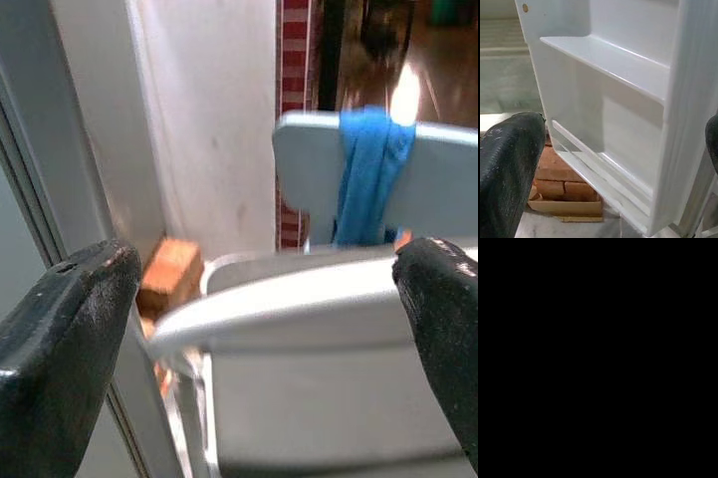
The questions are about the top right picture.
**Of the two, pixel (577, 6) and pixel (601, 140), which one is farther back?**
Pixel (601, 140)

**I'd like the distance from the camera to pixel (617, 184).**
57.1 cm

**What depth would a depth sensor at the camera report for pixel (482, 143)?**
7.3 cm

**How far apart are pixel (601, 140) and pixel (701, 14) in real space, point to point?**
39.5 cm

**What's the distance from my viewpoint to pixel (639, 54)?**
38.8 cm

